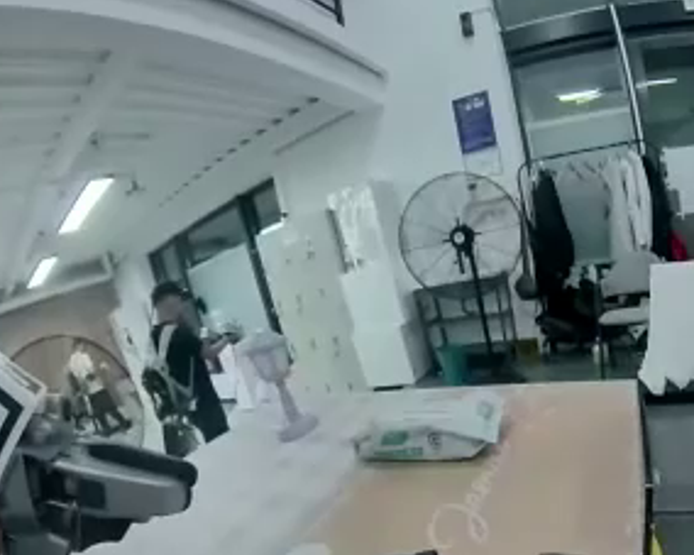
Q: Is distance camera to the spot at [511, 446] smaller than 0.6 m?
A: yes
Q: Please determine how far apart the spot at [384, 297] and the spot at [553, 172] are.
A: 1.67 m
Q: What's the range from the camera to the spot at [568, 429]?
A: 0.37 m
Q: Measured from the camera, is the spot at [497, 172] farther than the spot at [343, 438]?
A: yes
